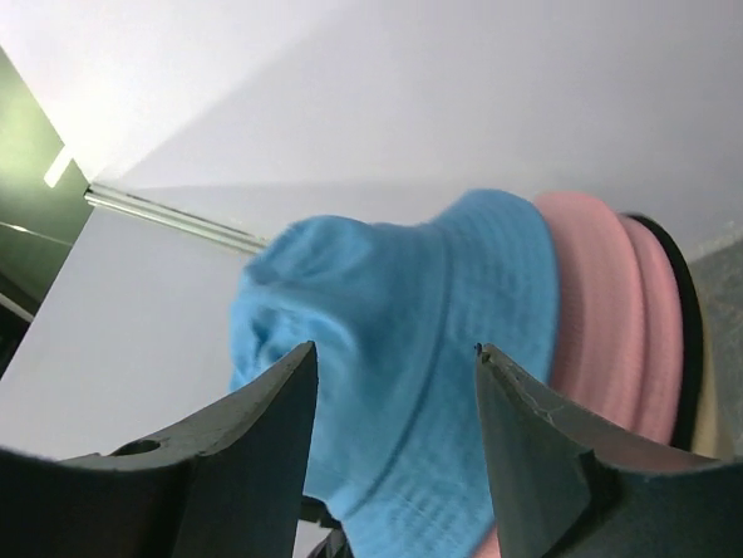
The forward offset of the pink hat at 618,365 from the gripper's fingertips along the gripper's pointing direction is 0.032 meters.
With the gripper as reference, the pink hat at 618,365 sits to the right.
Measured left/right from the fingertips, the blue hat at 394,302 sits 0.001 meters left.
